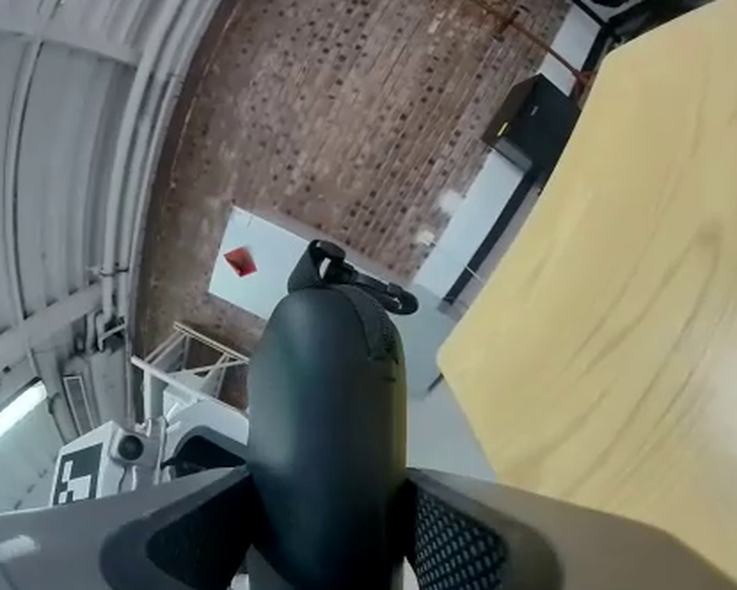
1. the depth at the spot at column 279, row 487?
0.06 m
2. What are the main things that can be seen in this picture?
gripper fingers, dark case with a clip, wooden tabletop, brick wall, white panel with a red shape, black box, white pipes, robot equipment
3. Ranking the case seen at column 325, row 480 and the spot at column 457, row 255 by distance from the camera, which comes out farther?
the spot at column 457, row 255
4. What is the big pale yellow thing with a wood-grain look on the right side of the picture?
a wooden tabletop
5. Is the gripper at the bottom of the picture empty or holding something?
It is holding something between its fingers.
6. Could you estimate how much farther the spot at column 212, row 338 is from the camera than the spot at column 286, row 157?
0.46 m
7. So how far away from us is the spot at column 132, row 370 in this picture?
2.14 m
